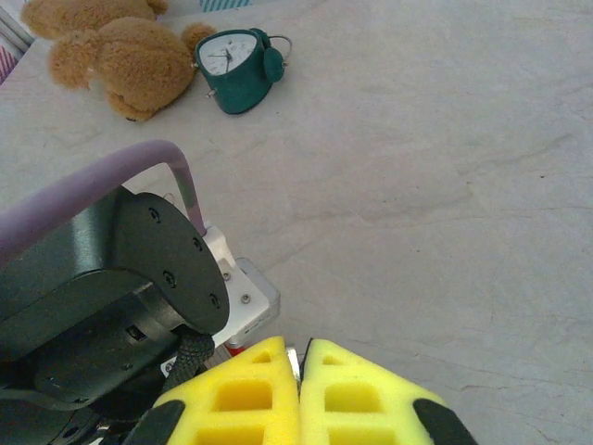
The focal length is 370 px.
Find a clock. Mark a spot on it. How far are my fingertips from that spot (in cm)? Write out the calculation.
Where the fingertips would meet: pixel (297, 361), depth ~ 9.3 cm
Clock: pixel (239, 64), depth ~ 38.5 cm
Ahead = object depth - fingertip depth = 38.5 - 9.3 = 29.2 cm
Right of the fingertips ~ -5.7 cm
Down from the fingertips ~ -20.4 cm
Total distance = sqrt(ahead**2 + right**2 + down**2) = sqrt(29.2**2 + (-5.7)**2 + (-20.4)**2) = 36.1 cm
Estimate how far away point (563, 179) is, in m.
0.285
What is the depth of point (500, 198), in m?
0.293
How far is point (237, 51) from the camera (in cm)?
40.3
